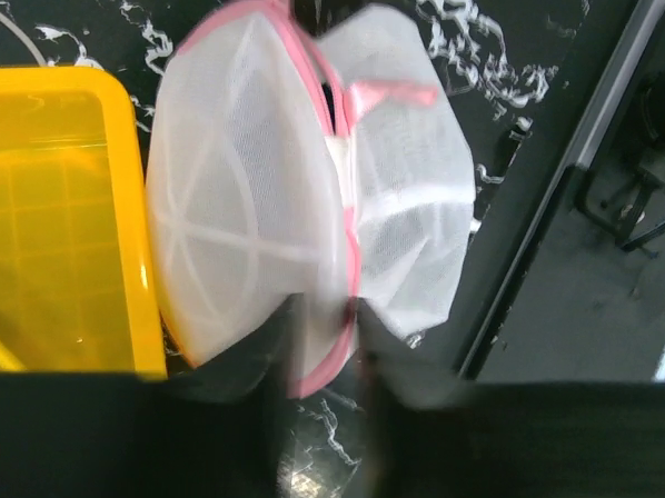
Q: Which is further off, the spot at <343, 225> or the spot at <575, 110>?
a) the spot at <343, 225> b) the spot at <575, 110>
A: b) the spot at <575, 110>
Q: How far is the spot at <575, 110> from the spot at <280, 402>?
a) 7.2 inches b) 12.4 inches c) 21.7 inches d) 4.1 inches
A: b) 12.4 inches
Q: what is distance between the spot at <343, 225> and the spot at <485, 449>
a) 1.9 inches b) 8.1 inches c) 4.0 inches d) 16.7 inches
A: c) 4.0 inches
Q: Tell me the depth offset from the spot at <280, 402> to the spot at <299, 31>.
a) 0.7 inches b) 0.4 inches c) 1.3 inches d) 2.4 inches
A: c) 1.3 inches
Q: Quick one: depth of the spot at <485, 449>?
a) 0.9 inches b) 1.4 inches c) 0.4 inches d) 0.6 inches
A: b) 1.4 inches
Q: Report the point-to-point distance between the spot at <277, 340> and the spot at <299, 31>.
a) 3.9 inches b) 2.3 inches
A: a) 3.9 inches
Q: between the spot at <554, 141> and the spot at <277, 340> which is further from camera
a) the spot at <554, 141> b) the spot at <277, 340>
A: a) the spot at <554, 141>
